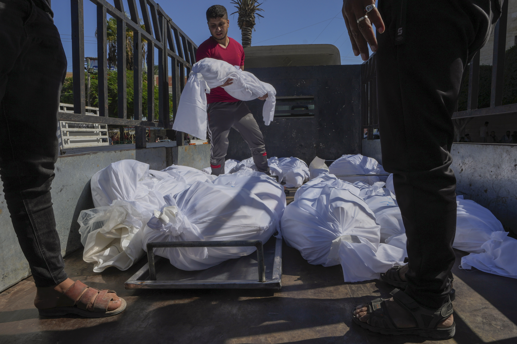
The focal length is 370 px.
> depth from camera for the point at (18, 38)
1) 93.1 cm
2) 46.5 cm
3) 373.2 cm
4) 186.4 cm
1
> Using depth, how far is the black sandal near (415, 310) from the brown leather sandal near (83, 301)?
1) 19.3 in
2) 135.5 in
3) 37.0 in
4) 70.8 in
3
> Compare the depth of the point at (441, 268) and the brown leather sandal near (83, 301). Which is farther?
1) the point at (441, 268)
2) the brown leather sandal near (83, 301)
2
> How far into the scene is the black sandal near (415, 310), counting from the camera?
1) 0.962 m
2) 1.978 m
1
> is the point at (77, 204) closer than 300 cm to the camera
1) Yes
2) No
1
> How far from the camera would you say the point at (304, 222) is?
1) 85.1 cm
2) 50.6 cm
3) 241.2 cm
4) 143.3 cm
4
